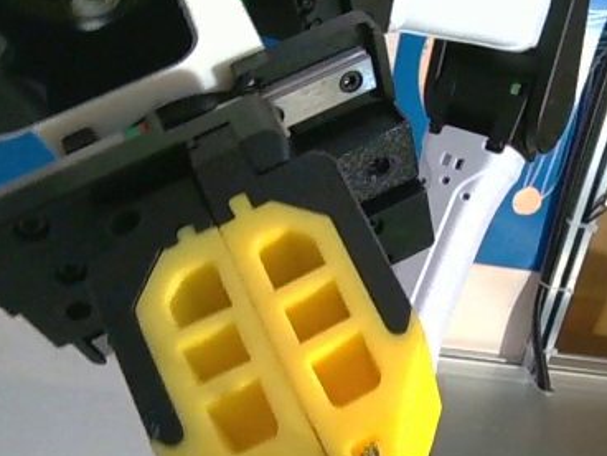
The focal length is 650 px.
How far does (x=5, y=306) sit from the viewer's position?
0.140 metres

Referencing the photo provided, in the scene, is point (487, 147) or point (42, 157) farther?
point (42, 157)

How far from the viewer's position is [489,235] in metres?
0.770

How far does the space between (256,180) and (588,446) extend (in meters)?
0.672

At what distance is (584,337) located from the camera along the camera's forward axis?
1049 millimetres

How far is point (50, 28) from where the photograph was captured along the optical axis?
3.99 inches

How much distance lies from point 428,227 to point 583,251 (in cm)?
64.8

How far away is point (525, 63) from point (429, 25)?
0.442 ft

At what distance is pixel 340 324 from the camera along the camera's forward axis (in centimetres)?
11.3

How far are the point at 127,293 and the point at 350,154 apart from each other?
0.198ft

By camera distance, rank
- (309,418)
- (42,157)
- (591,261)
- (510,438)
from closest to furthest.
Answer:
(309,418) → (510,438) → (42,157) → (591,261)

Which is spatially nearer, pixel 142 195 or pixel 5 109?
pixel 5 109

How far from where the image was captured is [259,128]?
0.428 feet

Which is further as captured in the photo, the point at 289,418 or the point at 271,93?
the point at 271,93

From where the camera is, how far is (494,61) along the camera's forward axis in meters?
0.425

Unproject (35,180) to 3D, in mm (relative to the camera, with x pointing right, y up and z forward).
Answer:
(-53, 9, 134)

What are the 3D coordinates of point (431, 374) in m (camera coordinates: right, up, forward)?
(0.023, -0.026, 0.115)

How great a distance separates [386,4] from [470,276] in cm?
58.9

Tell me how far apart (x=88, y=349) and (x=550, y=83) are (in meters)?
0.341

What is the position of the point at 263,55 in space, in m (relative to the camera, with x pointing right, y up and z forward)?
(-0.009, 0.038, 0.146)

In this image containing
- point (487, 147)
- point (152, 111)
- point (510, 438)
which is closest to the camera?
point (152, 111)

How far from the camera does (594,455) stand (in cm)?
65.1

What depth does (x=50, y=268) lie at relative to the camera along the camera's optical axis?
5.41 inches
